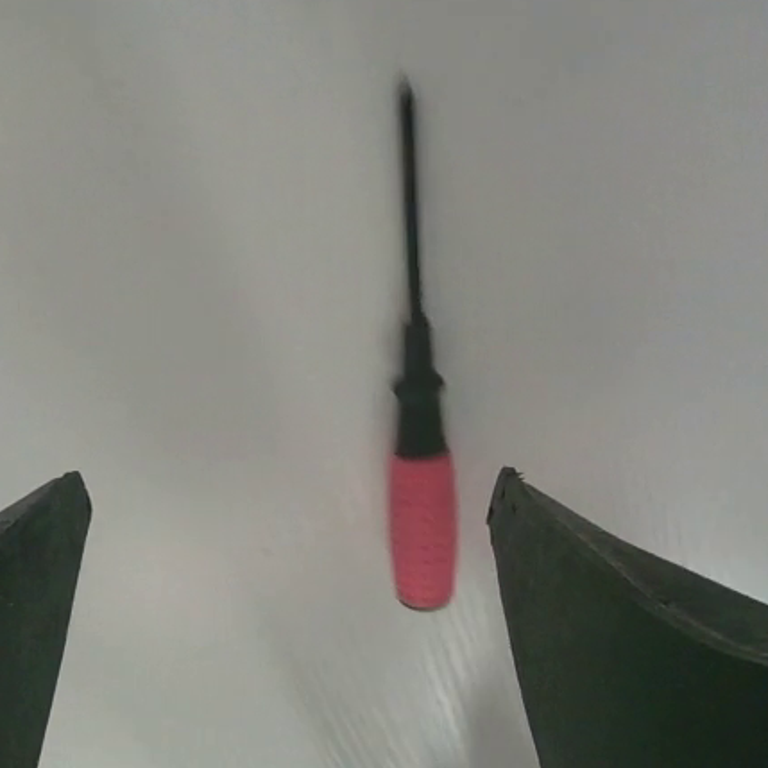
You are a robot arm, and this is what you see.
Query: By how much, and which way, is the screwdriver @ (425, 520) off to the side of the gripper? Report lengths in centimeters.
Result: 4.3 cm right to line up with the screwdriver @ (425, 520).
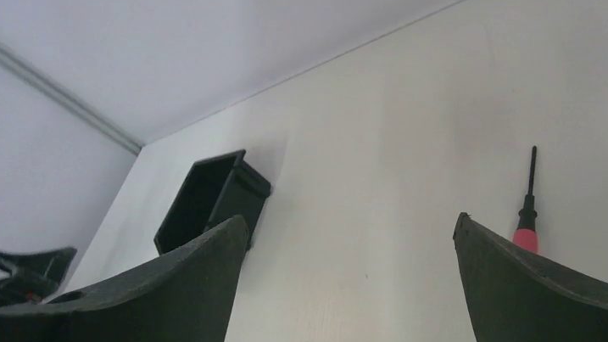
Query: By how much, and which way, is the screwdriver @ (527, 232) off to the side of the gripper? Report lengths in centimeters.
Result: 15.0 cm right to line up with the screwdriver @ (527, 232).
